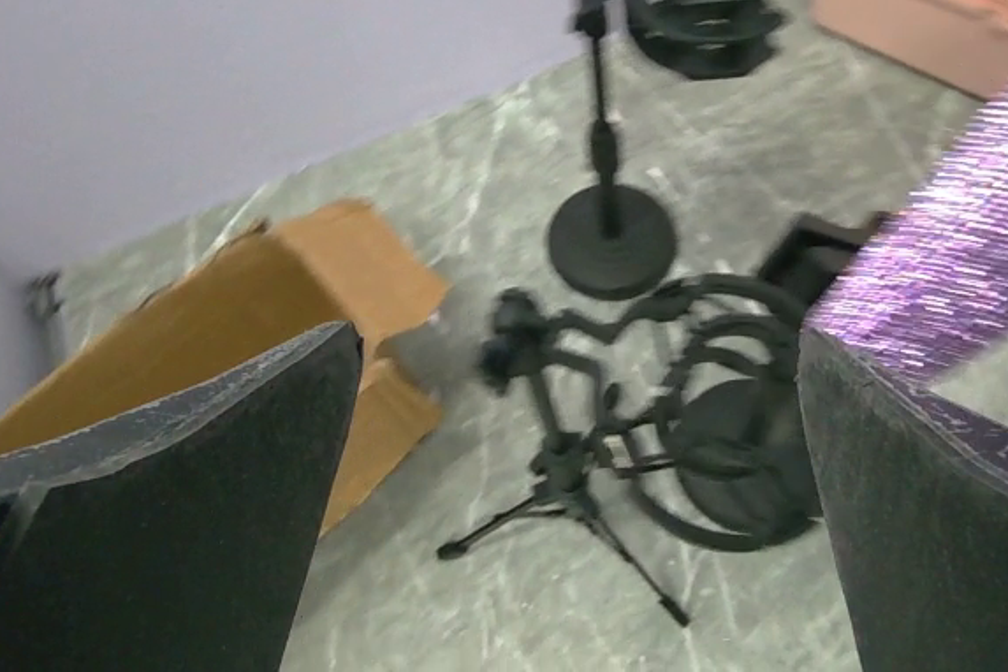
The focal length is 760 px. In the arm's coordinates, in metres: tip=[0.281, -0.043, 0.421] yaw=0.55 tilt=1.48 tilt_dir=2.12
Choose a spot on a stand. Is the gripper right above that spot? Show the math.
Stand: at (514, 354)
Going straight down, the gripper lands at: (633, 634)
Error right in the picture: about -0.031 m
Error up in the picture: about 0.048 m
Picture right, in the arm's axes = (cos(yaw), sin(yaw)) = (cos(0.55), sin(0.55)) = (0.853, 0.523)
Picture up, in the arm's axes = (-sin(yaw), cos(yaw)) = (-0.523, 0.853)
Move = error right * picture right + error up * picture up = -0.031 * (0.853, 0.523) + 0.048 * (-0.523, 0.853) = (-0.052, 0.025) m
Goal = tip + move = (0.281, -0.043) + (-0.052, 0.025) = (0.229, -0.018) m
Distance to move = sqrt((-0.052)^2 + 0.025^2) = 0.058 m
Lined up (within 0.02 m)? 0.058 >= 0.02, so no
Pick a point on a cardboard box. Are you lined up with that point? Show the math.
Cardboard box: at (322, 268)
Going straight down, the gripper lands at: (633, 634)
Error right in the picture: about -0.192 m
Error up in the picture: about 0.193 m
Picture right, in the arm's axes = (cos(yaw), sin(yaw)) = (cos(0.55), sin(0.55)) = (0.853, 0.523)
Picture up, in the arm's axes = (-sin(yaw), cos(yaw)) = (-0.523, 0.853)
Move = error right * picture right + error up * picture up = -0.192 * (0.853, 0.523) + 0.193 * (-0.523, 0.853) = (-0.265, 0.064) m
Goal = tip + move = (0.281, -0.043) + (-0.265, 0.064) = (0.016, 0.021) m
Distance to move = sqrt((-0.265)^2 + 0.064^2) = 0.273 m
Lined up (within 0.02 m)? 0.273 >= 0.02, so no
